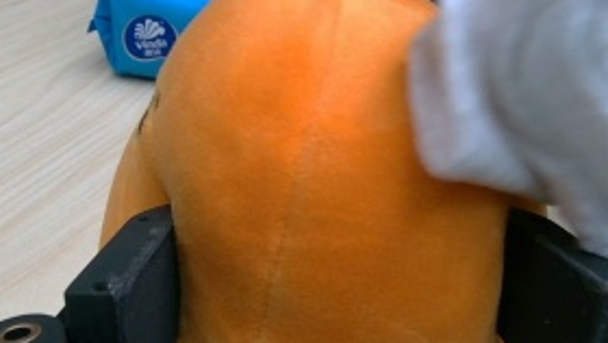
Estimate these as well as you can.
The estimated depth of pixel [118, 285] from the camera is 6.3 cm.
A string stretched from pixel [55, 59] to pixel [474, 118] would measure 32.6 cm.
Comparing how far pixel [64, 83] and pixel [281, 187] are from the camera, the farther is pixel [64, 83].
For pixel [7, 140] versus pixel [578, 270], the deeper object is pixel [7, 140].
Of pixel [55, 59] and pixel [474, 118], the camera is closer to pixel [474, 118].
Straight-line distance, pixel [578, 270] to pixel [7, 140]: 27.4 cm.
